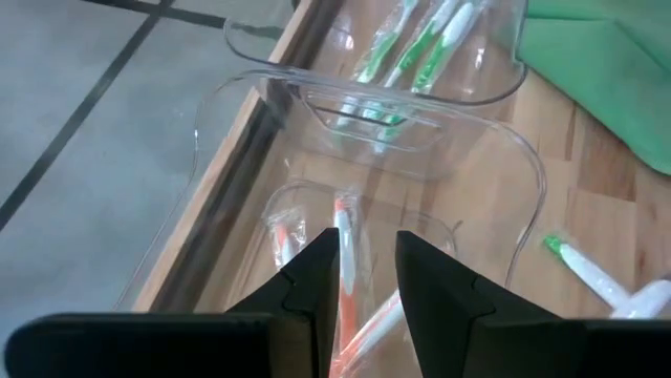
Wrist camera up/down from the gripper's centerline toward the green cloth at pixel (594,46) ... Up
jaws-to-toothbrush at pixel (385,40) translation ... 3.2cm to the right, 7.9cm up, 23.8cm forward
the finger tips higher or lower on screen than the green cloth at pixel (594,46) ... Lower
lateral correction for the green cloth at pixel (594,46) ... 19.3cm to the right
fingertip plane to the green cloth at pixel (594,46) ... 19.2cm
